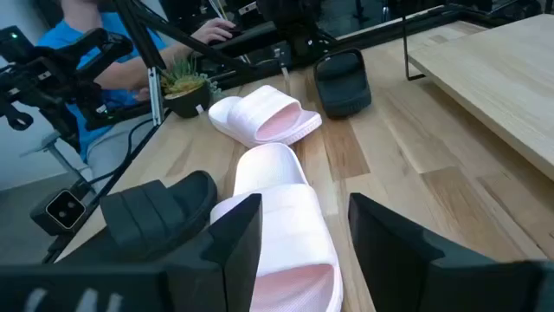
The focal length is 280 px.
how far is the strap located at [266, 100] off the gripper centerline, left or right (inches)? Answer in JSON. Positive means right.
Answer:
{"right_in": -1.4}
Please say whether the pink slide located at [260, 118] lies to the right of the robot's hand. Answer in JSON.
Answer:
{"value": false}
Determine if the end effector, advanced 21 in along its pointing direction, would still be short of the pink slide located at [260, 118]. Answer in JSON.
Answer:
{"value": false}
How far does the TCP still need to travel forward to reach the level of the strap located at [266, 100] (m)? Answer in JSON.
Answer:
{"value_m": 0.334}
